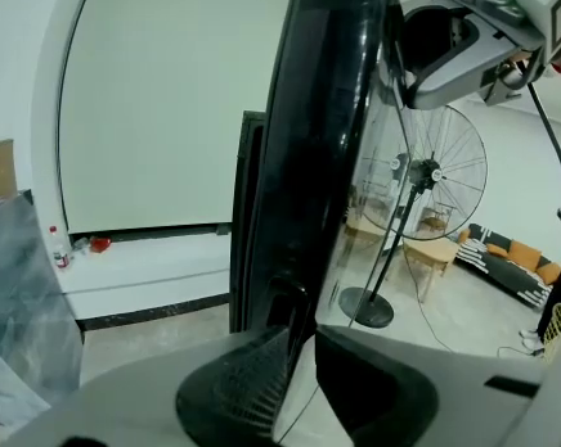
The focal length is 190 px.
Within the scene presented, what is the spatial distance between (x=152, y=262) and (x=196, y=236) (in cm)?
33.9

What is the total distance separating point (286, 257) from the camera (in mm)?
99

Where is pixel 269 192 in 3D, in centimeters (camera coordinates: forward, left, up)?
(9.6, 0.6, 1.6)

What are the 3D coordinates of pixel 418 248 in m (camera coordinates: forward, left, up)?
(1.464, -1.219, -0.220)

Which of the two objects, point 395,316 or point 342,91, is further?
point 395,316

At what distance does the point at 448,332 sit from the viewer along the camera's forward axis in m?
1.15

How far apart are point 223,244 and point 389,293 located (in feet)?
4.98

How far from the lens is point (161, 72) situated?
75.2 centimetres

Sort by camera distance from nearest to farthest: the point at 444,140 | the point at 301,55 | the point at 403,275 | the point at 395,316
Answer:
the point at 301,55, the point at 444,140, the point at 395,316, the point at 403,275

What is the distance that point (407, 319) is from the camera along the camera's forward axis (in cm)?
130.2

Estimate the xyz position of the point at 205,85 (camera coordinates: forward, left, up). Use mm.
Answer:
(881, 407, 726)

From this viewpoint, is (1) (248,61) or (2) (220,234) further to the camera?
(2) (220,234)

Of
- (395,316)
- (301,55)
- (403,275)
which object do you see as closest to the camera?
(301,55)

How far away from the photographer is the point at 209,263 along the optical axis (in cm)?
107.6

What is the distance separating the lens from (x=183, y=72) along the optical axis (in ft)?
2.63

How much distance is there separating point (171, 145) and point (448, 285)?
115.29 inches

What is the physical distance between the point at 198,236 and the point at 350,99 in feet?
4.25

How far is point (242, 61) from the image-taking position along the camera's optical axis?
0.91 meters

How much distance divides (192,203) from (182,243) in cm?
25.7

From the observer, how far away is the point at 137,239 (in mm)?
1073

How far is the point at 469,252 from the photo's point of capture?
219.3cm

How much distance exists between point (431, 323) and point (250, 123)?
1920mm
